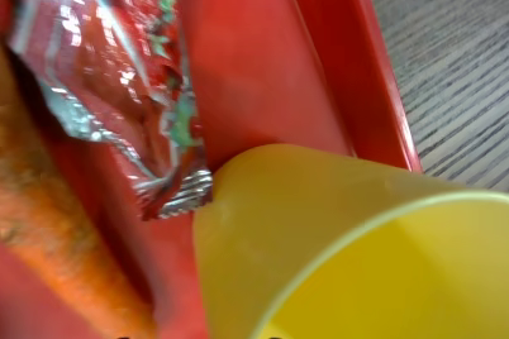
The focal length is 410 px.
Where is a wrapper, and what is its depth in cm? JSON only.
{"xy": [96, 37], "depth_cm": 11.0}
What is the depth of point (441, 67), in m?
0.15
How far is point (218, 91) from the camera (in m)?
0.14
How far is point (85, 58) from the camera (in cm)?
11.0
